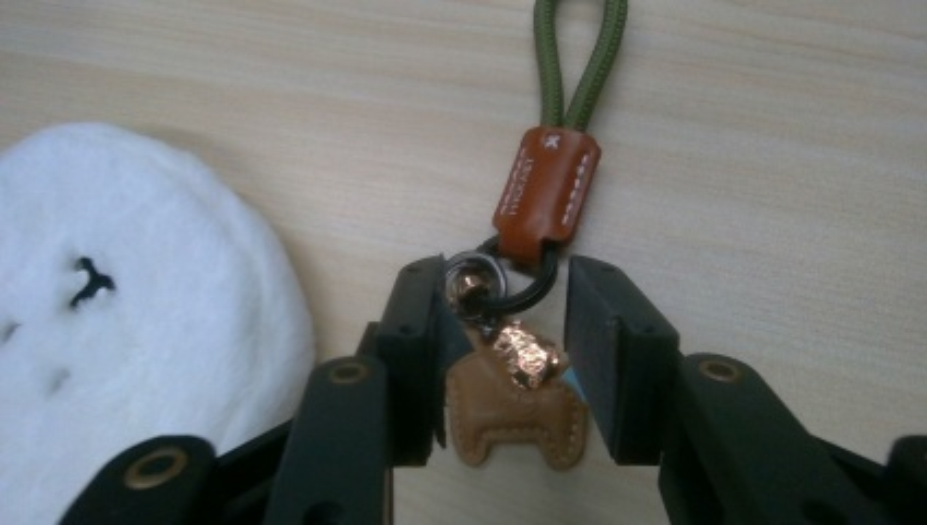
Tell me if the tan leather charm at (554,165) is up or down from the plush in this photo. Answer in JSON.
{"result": "up"}
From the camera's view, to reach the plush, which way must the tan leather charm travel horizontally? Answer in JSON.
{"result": "left"}
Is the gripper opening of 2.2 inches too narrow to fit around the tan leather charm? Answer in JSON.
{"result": false}
